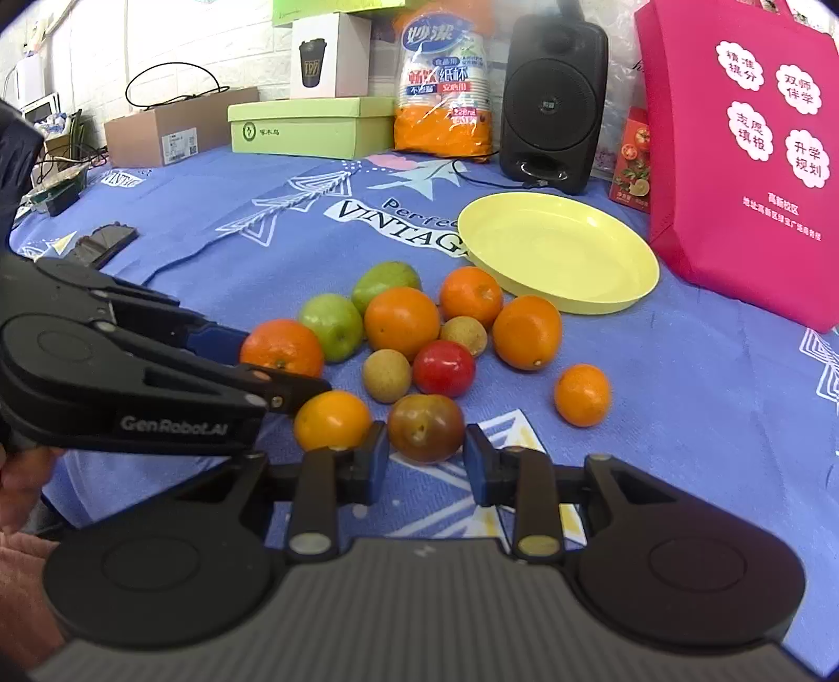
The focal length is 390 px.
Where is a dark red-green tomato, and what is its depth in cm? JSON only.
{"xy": [426, 426], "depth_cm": 13.2}
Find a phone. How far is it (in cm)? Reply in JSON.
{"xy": [103, 239], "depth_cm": 33.2}
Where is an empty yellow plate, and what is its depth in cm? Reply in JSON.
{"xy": [640, 273], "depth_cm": 30.9}
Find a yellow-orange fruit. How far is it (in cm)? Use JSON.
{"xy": [332, 420], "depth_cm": 15.3}
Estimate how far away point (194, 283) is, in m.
0.27
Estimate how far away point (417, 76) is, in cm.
47.7
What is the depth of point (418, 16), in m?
0.43
